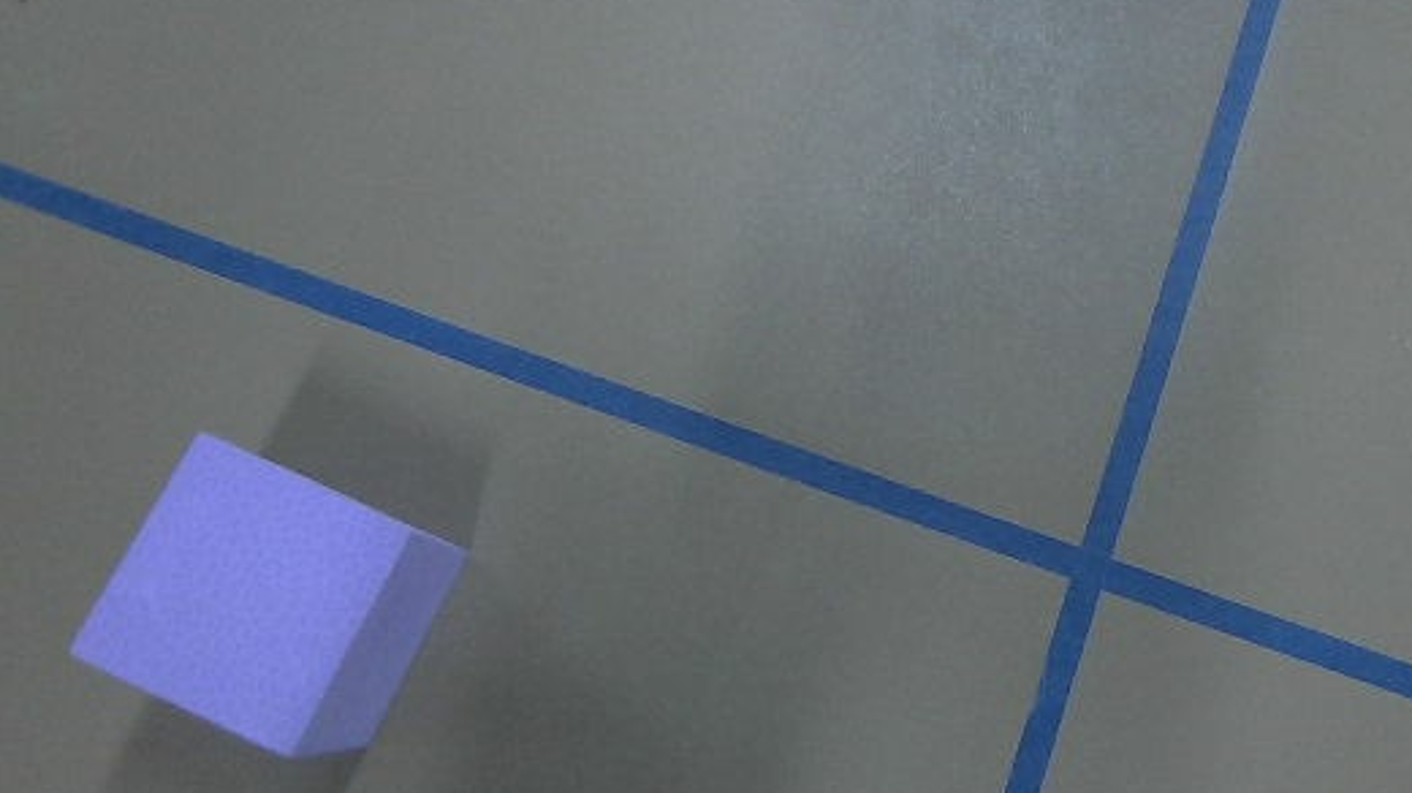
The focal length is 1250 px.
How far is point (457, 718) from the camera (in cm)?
36.4
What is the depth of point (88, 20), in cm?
40.3
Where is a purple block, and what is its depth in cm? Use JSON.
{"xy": [272, 604], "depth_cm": 31.0}
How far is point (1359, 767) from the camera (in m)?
0.38
